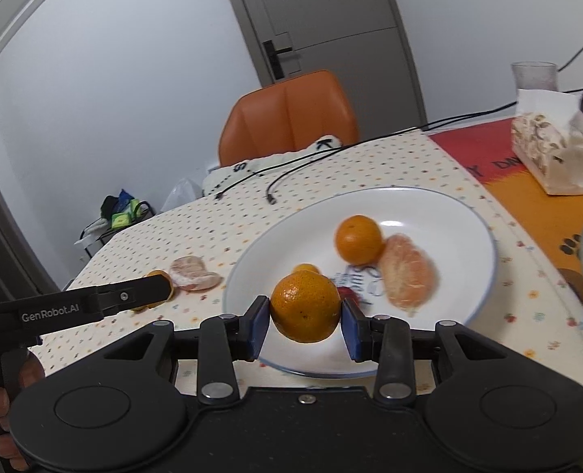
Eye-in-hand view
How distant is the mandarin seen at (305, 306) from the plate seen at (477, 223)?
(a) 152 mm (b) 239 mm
a
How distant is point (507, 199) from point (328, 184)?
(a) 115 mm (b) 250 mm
b
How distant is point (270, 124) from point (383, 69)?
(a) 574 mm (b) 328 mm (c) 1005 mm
c
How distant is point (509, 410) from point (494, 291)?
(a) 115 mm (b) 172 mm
b
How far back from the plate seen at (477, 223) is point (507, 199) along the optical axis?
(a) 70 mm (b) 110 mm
a
